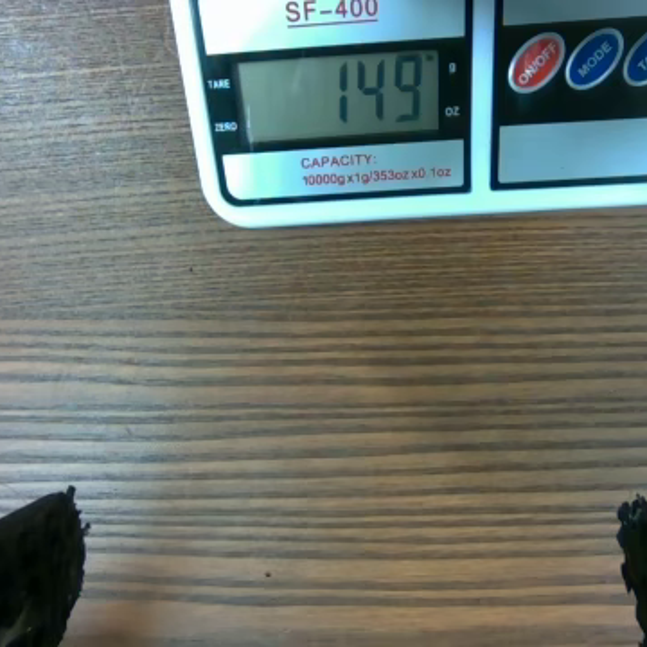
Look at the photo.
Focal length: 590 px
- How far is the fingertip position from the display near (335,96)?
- 107 mm
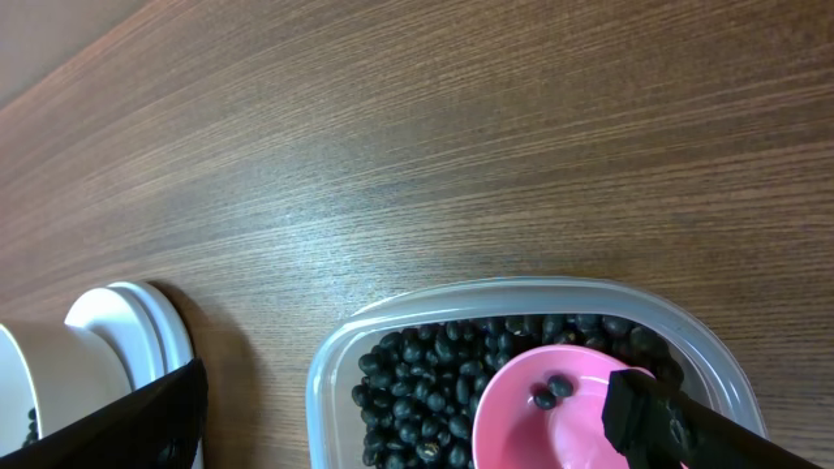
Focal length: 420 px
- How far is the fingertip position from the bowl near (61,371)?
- 281 mm
